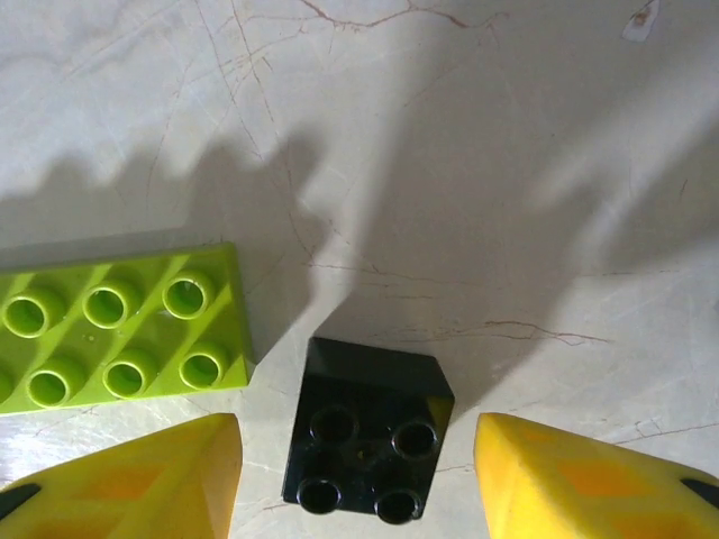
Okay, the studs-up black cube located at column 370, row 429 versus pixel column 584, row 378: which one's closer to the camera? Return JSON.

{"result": "studs-up black cube located at column 370, row 429"}

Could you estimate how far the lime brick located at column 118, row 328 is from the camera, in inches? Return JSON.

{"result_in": 3.6}

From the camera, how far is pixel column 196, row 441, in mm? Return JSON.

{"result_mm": 77}

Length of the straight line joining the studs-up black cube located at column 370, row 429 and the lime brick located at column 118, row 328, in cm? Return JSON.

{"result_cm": 5.6}

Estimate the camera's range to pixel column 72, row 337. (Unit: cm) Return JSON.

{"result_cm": 9.1}

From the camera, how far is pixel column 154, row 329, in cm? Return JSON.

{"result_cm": 9.2}

